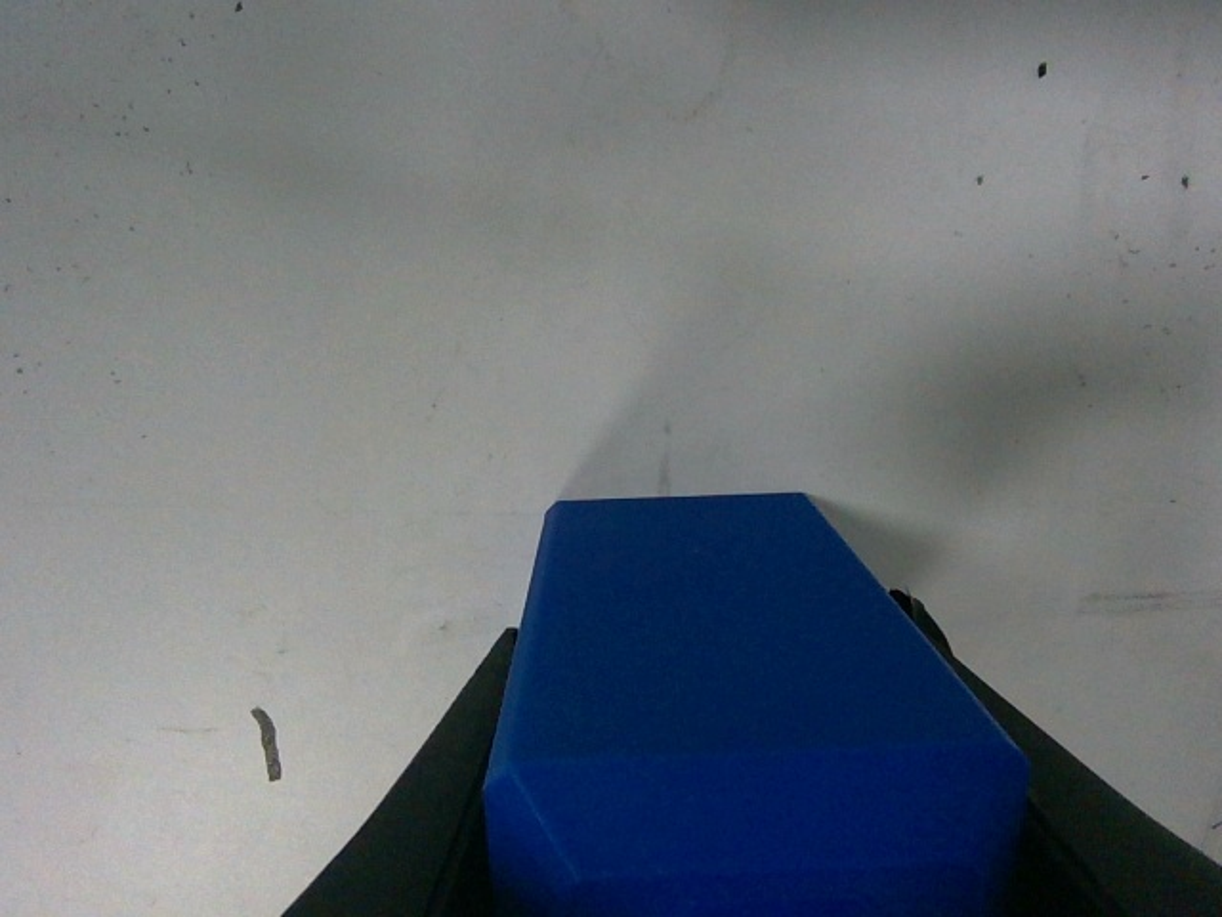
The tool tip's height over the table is 32mm.
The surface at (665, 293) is 0mm above the table.
